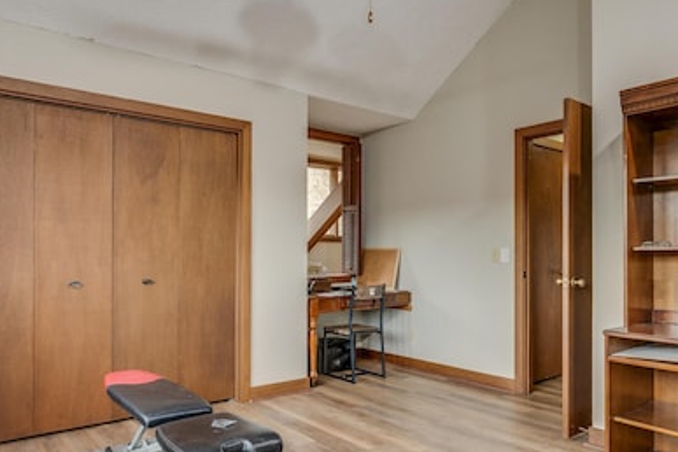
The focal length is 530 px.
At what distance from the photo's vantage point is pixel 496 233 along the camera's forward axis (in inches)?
184

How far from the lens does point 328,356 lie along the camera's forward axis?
5.11m

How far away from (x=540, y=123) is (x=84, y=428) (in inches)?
163

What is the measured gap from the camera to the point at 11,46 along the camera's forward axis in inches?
127

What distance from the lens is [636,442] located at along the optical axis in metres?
2.76

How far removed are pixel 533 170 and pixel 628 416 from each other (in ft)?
8.14

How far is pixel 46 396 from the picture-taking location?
3.29m

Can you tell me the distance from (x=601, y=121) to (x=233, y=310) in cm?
291

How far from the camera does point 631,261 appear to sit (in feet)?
9.01

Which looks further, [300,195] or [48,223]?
[300,195]

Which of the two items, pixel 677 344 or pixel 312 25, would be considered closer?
pixel 677 344

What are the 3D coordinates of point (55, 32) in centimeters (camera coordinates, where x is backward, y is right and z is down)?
(-338, -180, -121)

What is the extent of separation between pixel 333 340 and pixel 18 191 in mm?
3125

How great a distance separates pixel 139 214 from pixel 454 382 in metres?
3.11

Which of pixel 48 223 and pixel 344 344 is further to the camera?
pixel 344 344

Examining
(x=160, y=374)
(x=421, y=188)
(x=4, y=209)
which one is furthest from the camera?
(x=421, y=188)

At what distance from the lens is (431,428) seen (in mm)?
3504

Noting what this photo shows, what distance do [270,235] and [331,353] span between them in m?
1.53

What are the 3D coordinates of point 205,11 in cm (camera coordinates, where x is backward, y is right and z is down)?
(-364, -90, -143)

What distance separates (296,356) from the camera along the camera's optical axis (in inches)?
175

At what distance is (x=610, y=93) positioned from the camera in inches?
129

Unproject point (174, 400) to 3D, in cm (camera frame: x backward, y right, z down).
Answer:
(-247, -80, 85)

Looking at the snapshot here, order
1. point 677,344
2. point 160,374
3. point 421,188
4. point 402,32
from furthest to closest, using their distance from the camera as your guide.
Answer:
point 421,188, point 402,32, point 160,374, point 677,344
